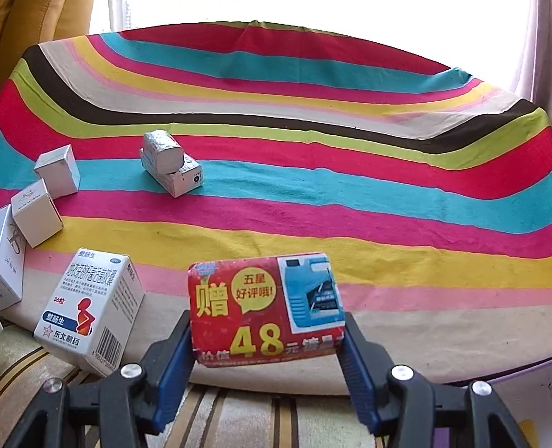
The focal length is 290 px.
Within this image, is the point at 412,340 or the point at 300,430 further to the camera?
the point at 412,340

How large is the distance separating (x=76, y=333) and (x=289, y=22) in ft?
2.192

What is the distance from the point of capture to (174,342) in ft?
0.289

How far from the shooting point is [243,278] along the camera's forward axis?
0.106 m

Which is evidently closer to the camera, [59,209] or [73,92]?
[59,209]

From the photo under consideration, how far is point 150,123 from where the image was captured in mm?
384

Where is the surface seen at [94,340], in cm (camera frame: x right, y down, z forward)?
(-9.0, 5.7, 11.3)

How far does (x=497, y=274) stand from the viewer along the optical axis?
0.720ft

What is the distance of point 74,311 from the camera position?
119mm

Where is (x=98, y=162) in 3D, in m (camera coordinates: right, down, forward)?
(-0.216, -0.078, 0.297)

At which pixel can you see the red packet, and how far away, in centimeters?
[266,310], 10.0 centimeters

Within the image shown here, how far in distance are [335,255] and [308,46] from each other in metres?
0.498

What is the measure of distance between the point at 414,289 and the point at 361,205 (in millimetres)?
101

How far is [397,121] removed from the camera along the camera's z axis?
1.542 feet

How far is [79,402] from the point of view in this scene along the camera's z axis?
56 mm

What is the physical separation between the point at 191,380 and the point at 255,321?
86 millimetres

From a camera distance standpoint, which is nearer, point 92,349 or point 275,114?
point 92,349

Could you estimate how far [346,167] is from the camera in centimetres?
32.3
